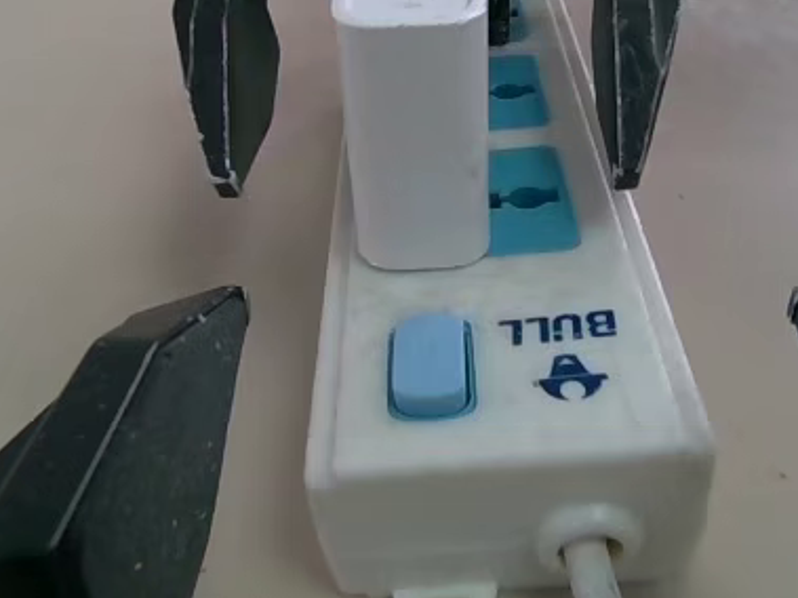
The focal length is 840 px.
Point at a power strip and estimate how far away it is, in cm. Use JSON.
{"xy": [510, 411], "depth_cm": 12.2}
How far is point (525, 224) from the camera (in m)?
0.15
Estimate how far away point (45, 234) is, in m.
0.22
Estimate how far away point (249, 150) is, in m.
0.17
